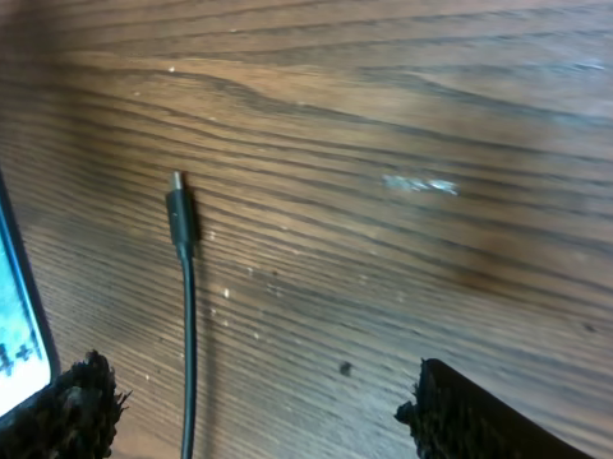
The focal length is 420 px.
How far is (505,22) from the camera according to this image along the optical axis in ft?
0.37

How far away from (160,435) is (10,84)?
0.595 ft

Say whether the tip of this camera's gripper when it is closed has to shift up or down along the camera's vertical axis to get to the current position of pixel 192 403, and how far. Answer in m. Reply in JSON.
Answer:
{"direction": "down", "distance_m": 0.037}

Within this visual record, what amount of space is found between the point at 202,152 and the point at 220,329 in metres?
0.07

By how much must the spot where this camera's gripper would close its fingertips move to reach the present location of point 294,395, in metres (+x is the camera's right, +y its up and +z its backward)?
(0.003, -0.027, -0.059)

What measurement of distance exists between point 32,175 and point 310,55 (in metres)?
0.15

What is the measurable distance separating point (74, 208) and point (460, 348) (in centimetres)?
16.9

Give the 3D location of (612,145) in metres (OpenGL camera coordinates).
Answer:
(0.076, 0.021, -0.109)

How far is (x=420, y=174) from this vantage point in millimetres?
127

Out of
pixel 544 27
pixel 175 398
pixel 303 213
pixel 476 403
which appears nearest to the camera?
pixel 476 403

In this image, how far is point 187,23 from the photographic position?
148 mm

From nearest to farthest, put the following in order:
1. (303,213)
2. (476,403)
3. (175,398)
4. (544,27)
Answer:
(476,403) < (544,27) < (303,213) < (175,398)

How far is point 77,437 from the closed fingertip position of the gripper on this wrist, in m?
0.04

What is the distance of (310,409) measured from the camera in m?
0.15

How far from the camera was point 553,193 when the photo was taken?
115 mm

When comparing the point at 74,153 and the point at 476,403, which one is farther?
the point at 74,153

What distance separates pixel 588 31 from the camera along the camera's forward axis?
0.354ft

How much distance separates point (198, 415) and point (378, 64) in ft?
0.50

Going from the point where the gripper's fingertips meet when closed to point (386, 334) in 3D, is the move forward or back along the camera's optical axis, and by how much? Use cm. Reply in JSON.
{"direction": "forward", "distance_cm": 4.3}

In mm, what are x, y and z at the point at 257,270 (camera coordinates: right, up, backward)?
(-18, -15, -152)

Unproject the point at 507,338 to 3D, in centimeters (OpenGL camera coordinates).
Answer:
(5.8, -3.2, -12.5)

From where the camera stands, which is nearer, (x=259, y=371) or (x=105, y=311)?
(x=259, y=371)

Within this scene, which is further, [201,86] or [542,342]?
[201,86]

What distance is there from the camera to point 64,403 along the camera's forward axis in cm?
6.7

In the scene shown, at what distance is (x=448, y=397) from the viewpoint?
0.08 metres

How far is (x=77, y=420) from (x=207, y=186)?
9.9 centimetres

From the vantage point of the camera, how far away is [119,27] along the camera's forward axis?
160mm
